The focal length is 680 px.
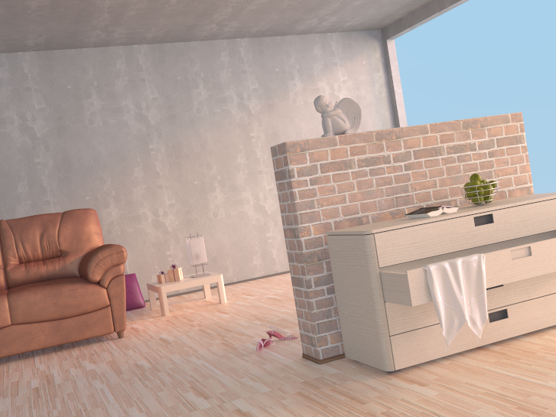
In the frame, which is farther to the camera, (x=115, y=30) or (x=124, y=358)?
(x=115, y=30)

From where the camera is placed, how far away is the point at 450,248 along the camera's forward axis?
9.64ft

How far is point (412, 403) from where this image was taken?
243 centimetres

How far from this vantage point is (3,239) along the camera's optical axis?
5178 millimetres

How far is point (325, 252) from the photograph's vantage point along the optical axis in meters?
3.22

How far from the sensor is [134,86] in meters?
6.58

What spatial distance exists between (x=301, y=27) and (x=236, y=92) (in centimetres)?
94

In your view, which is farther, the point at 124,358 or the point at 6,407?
the point at 124,358

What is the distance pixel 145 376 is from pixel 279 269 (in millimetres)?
3620

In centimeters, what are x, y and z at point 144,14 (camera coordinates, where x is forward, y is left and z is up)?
(566, 111, 161)

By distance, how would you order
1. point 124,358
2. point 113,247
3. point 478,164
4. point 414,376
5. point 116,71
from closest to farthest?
point 414,376, point 478,164, point 124,358, point 113,247, point 116,71

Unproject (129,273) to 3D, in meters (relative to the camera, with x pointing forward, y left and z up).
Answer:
(6.49, 1.41, -0.62)

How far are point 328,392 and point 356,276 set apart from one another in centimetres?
51

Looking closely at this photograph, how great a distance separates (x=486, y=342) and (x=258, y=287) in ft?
11.5

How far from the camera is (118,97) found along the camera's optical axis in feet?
21.4

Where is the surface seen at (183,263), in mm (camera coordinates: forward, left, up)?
(6684, 932, -541)

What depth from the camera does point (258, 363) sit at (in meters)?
3.39

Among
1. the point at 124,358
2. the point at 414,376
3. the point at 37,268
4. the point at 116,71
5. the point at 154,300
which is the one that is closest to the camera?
the point at 414,376

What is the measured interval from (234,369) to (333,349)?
52 centimetres

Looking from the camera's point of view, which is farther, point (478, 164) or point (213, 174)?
point (213, 174)

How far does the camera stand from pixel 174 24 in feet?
20.0

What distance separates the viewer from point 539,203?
3125 millimetres

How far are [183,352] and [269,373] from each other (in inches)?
37.0
